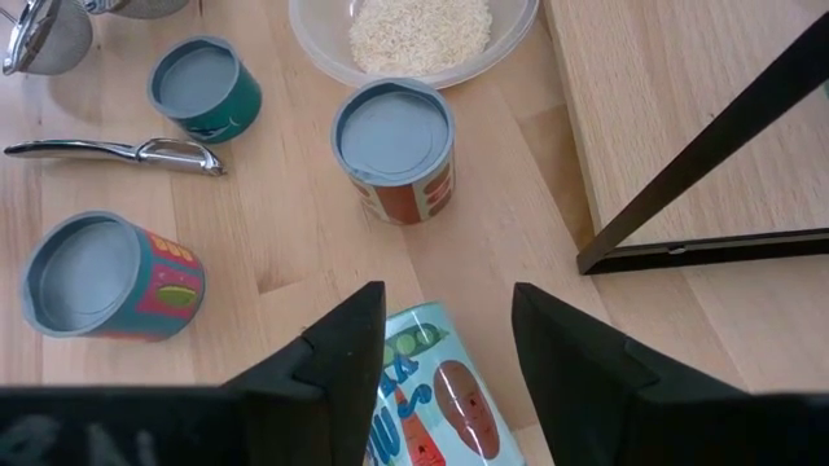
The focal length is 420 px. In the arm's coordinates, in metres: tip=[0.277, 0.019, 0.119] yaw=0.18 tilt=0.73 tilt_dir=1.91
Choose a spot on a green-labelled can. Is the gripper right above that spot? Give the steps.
Green-labelled can: at (434, 387)
Spot straight below the gripper: (464, 341)
Gap right in the picture ≈ -0.012 m
Gap up in the picture ≈ -0.020 m
Picture right, in the arm's axes = (cos(yaw), sin(yaw)) = (cos(0.18), sin(0.18)) = (0.984, 0.179)
Picture up, in the arm's axes = (-sin(yaw), cos(yaw)) = (-0.179, 0.984)
Move = gap right × picture right + gap up × picture up = -0.012 × (0.984, 0.179) + (-0.020) × (-0.179, 0.984) = (-0.008, -0.022) m
New position = tip + move = (0.277, 0.019) + (-0.008, -0.022) = (0.269, -0.003) m
Distance to move = √((-0.008)² + (-0.022)²) = 0.023 m
Lined up (within 0.02 m)? 0.023 ≥ 0.02, so no
